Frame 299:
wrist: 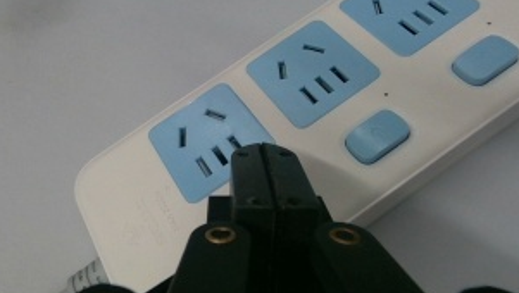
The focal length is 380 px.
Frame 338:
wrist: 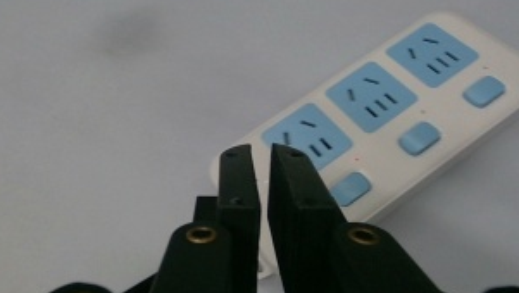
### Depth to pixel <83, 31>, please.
Pixel <83, 31> appears at a camera distance of 294 mm.

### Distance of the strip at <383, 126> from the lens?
In camera coordinates, the strip at <383, 126> has a depth of 190 mm.

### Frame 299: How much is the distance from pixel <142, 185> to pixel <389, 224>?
The distance separating pixel <142, 185> and pixel <389, 224> is roughly 85 mm.

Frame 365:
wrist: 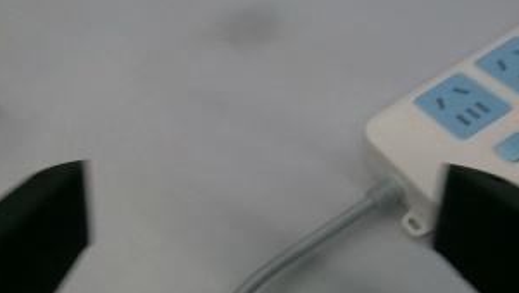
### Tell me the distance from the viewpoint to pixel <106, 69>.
The estimated depth of pixel <106, 69> from the camera is 323 mm.

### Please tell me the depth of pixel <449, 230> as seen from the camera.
The z-distance from the camera to pixel <449, 230> is 89 mm.

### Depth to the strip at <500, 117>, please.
The camera sees the strip at <500, 117> at a depth of 200 mm.

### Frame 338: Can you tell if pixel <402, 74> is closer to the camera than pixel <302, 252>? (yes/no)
no

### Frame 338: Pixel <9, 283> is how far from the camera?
The range from the camera to pixel <9, 283> is 201 mm.

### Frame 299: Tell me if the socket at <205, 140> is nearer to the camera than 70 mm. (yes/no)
no

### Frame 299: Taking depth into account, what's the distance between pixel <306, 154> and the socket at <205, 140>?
distance from pixel <306, 154> to the socket at <205, 140> is roughly 33 mm

